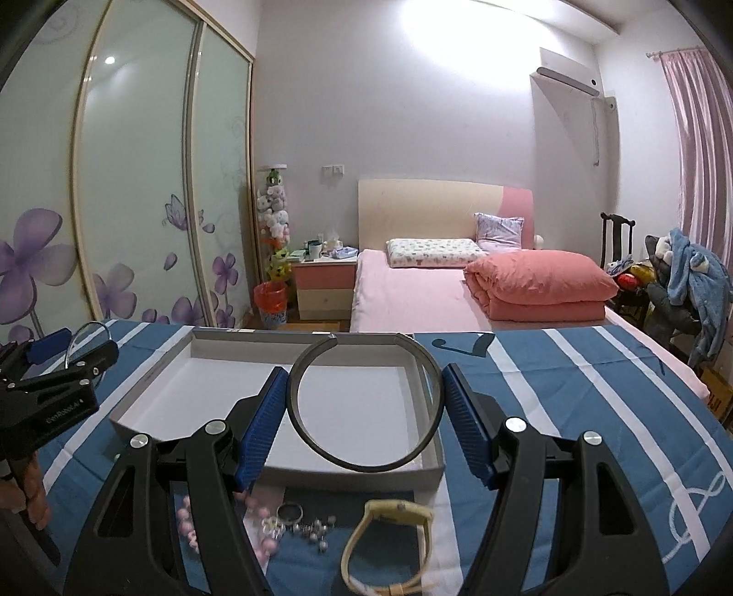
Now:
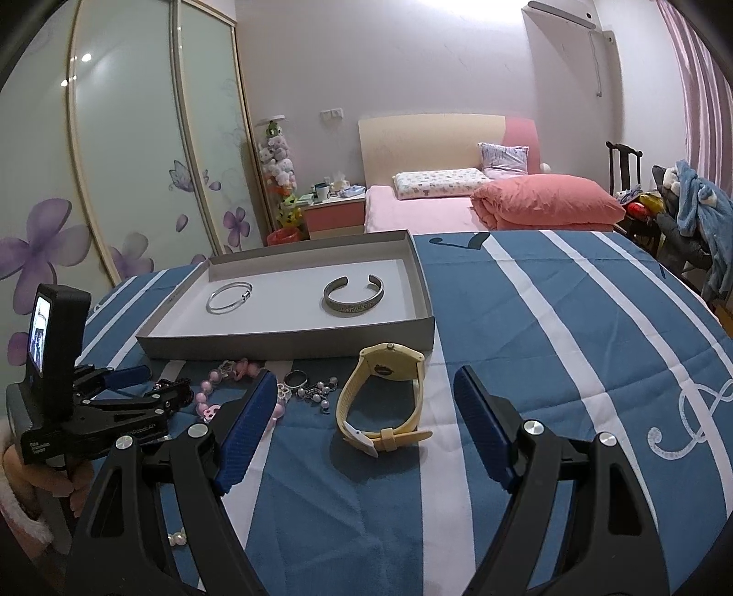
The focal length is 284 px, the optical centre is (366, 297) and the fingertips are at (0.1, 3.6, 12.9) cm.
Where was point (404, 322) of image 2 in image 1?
[412, 471]
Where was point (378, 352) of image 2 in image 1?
[385, 508]
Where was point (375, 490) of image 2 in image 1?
out of view
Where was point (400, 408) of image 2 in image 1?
[404, 553]
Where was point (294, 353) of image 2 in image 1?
[286, 482]
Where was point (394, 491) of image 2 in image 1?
out of view
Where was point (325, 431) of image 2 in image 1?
[324, 573]
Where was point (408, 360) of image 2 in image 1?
[417, 517]
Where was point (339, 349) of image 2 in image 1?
[338, 487]
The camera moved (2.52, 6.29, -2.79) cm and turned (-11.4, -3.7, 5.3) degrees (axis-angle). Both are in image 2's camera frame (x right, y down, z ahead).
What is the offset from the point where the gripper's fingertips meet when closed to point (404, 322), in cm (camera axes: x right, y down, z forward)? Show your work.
Same point in image 1: (412, 471)
Lens distortion: too large to triangulate
Estimated depth ≈ 21.5 cm
Right of the camera = (x − centre x) × depth / focal length = (404 − 366) × 21.5 / 284 = 2.9 cm
Down from the camera = (y − centre y) × depth / focal length = (322 − 297) × 21.5 / 284 = 1.9 cm
Offset = (right, down, depth) − fingertips = (2.9, 1.9, 21.5) − (0.1, 3.6, 12.9) = (2.8, -1.7, 8.6) cm
Would closing now pinch that exact spot? no
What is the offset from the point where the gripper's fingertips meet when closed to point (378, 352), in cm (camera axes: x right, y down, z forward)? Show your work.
Same point in image 1: (385, 508)
Lens distortion: too large to triangulate
Estimated depth ≈ 19.2 cm
Right of the camera = (x − centre x) × depth / focal length = (378 − 366) × 19.2 / 284 = 0.8 cm
Down from the camera = (y − centre y) × depth / focal length = (352 − 297) × 19.2 / 284 = 3.7 cm
Offset = (right, down, depth) − fingertips = (0.8, 3.7, 19.2) − (0.1, 3.6, 12.9) = (0.7, 0.1, 6.3) cm
Would closing now pinch that exact spot? no
